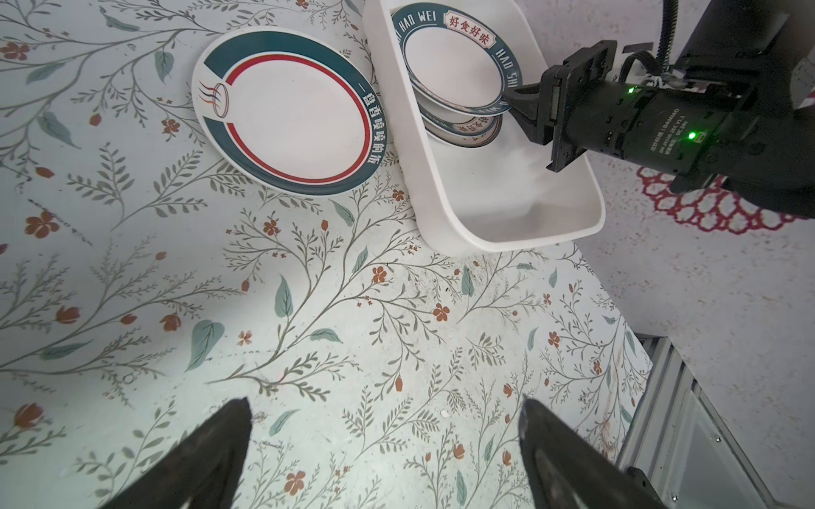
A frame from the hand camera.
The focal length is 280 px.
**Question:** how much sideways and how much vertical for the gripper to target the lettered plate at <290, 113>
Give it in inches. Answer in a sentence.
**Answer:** Translate 3.8 inches to the left and 2.9 inches up.

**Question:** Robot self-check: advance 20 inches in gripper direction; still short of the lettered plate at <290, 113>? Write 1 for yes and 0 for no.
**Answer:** 0

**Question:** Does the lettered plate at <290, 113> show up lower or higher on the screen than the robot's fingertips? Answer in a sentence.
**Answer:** The lettered plate at <290, 113> is higher in the photo.

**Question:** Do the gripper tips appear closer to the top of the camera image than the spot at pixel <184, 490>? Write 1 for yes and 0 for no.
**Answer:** 1.

